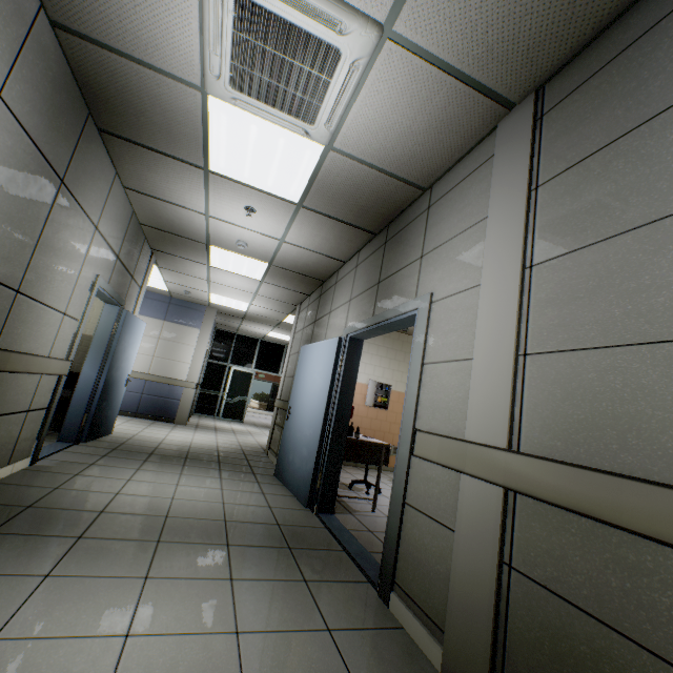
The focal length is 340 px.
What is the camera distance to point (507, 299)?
1.87 meters

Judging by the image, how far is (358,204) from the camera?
3.55 metres

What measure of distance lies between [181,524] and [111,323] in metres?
3.54

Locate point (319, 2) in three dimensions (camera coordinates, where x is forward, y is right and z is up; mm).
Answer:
(1802, -93, 1788)

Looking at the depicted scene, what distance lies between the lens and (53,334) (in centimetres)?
337

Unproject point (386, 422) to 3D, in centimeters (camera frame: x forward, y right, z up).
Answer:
(796, 118, -203)

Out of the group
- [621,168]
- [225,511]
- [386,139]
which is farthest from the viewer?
[225,511]

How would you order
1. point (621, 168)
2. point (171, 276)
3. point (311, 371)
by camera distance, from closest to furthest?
point (621, 168)
point (311, 371)
point (171, 276)

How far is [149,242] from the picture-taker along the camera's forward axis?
18.6 feet

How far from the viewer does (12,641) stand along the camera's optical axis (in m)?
1.40

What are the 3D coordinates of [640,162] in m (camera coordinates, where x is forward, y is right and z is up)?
(1.41, 1.27, 0.73)

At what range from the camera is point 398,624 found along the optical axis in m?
2.03

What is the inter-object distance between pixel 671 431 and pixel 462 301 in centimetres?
132

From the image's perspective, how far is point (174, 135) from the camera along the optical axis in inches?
120

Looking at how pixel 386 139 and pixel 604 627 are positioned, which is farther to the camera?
pixel 386 139

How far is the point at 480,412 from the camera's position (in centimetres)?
185

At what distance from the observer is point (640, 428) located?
118 cm

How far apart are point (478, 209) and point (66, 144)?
3329 millimetres

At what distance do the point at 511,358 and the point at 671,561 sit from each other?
36.3 inches

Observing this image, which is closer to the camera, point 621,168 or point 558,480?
point 558,480

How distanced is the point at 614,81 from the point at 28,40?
3.37 meters

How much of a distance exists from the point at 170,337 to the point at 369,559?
8.16 metres
